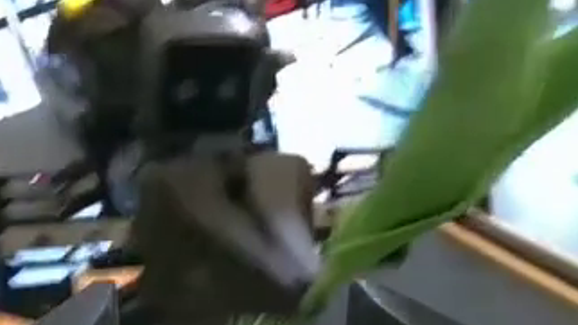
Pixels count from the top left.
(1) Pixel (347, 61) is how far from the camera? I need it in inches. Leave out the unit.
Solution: 161.3
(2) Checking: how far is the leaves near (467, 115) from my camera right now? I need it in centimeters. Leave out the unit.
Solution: 10.4
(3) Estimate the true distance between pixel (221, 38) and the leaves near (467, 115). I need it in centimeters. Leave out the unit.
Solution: 14.9
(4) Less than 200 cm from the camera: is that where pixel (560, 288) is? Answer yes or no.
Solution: Yes
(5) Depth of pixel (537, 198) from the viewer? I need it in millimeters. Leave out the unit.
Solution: 2538
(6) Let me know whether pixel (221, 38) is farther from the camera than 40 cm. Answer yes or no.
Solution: No
